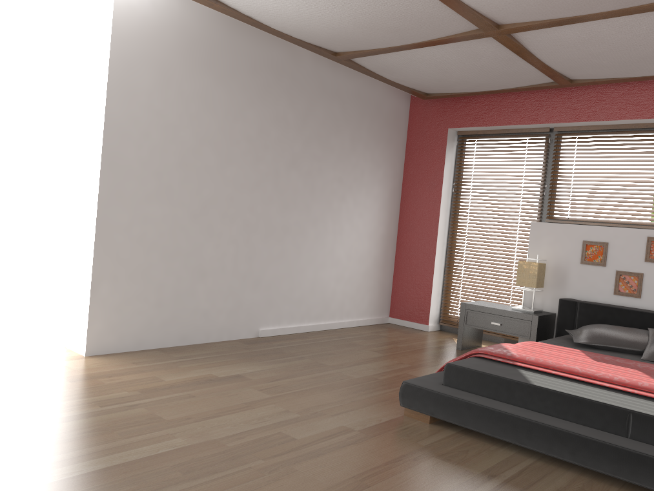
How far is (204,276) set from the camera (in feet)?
14.3

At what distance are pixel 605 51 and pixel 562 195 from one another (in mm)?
1689

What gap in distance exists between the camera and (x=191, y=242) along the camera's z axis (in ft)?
13.9

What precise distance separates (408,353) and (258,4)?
9.47ft

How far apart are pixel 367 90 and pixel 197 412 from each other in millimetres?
3769

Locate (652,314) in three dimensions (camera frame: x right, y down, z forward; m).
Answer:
(2.46, 0.53, 4.33)

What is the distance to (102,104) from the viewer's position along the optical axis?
3.69 m

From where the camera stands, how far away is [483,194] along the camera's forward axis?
5842mm

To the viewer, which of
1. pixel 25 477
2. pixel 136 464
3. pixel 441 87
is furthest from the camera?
pixel 441 87

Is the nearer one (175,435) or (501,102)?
(175,435)

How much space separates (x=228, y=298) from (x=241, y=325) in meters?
0.28

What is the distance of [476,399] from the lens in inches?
114

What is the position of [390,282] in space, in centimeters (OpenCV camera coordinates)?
(69, 40, 622)

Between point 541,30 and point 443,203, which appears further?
point 443,203

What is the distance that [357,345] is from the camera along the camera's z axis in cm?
488

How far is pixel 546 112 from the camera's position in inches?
205

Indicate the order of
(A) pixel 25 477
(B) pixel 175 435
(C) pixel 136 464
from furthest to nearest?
(B) pixel 175 435, (C) pixel 136 464, (A) pixel 25 477

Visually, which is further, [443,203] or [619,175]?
[443,203]

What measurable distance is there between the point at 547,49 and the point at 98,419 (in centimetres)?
364

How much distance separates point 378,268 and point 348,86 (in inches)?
74.1

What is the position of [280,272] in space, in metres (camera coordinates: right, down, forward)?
(-0.40, 0.23, 4.96)

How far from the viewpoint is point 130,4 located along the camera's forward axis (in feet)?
12.2

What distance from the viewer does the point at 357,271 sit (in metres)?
5.77
